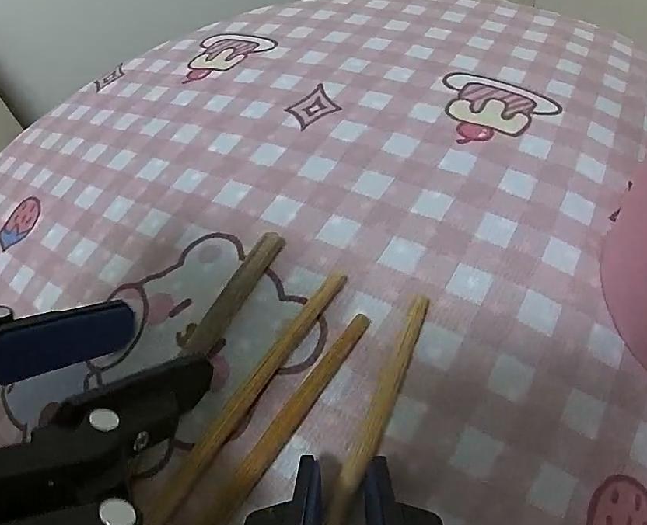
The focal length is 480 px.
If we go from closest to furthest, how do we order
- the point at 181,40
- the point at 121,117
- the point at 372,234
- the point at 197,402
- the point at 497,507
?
the point at 497,507 < the point at 197,402 < the point at 372,234 < the point at 121,117 < the point at 181,40

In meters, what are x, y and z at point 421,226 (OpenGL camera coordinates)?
(0.033, 0.013, -0.161)

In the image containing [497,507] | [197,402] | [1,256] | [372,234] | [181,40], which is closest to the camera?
[497,507]

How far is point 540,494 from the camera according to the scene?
106 mm

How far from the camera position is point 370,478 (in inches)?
4.08

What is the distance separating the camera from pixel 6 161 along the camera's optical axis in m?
0.24

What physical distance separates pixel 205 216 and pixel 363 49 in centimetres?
12.4

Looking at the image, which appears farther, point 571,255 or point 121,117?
point 121,117

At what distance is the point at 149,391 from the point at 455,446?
82 mm

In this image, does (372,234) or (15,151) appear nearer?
(372,234)

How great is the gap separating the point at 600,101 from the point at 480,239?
109 millimetres

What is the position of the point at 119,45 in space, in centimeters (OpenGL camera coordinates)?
(-61.4, 69.0, -127.9)

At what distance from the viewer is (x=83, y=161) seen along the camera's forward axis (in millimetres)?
221

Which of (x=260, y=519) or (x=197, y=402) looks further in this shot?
(x=197, y=402)

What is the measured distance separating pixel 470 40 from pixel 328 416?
0.20 metres

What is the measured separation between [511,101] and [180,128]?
0.15m

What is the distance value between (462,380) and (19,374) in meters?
0.13

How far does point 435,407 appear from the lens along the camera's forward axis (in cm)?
12.5

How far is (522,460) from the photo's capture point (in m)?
0.11

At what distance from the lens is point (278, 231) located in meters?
0.17

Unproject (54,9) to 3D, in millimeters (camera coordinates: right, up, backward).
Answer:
(-759, 766, -1088)

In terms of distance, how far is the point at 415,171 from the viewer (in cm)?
17.6

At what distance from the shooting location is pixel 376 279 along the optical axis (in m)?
0.15
